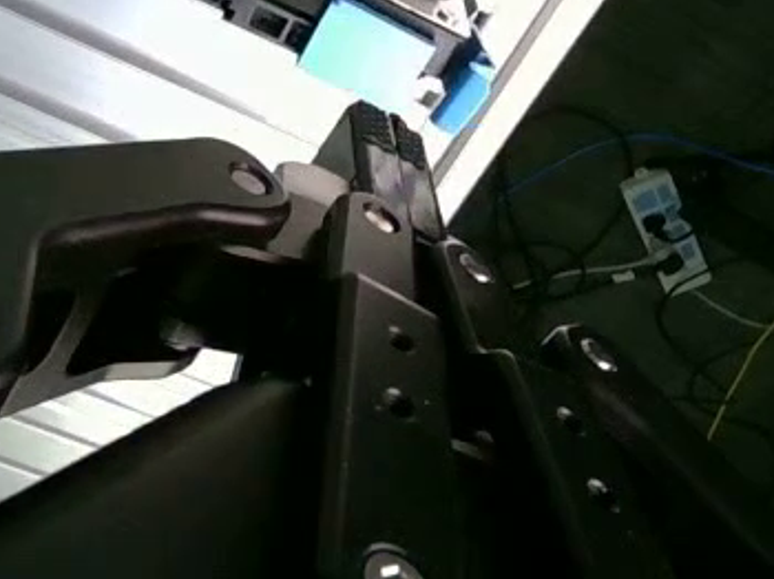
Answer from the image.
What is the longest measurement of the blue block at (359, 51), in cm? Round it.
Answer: 3 cm
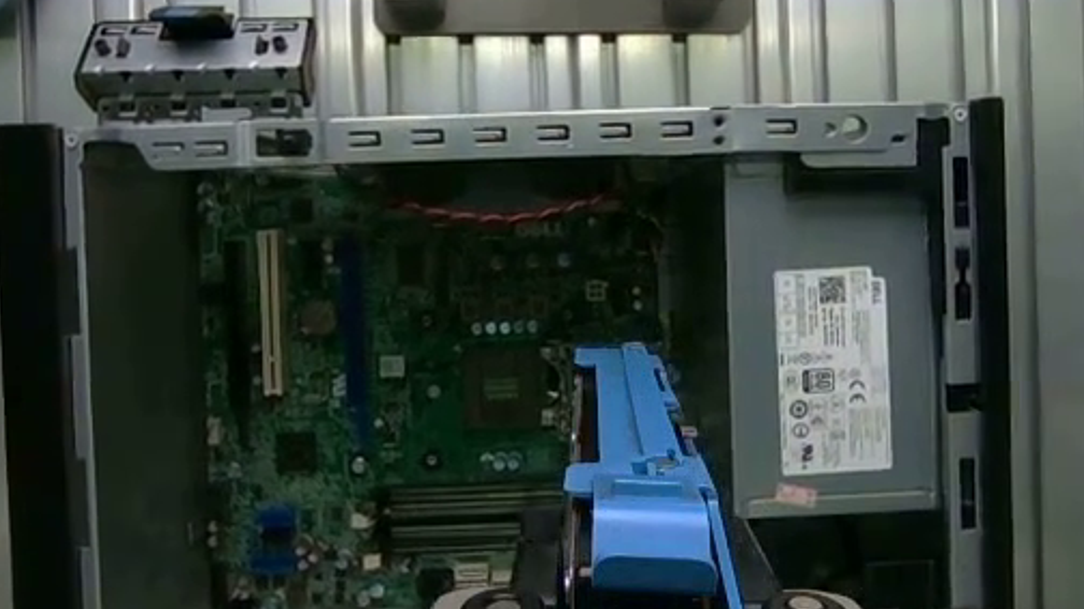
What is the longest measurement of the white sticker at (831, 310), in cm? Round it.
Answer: 8 cm
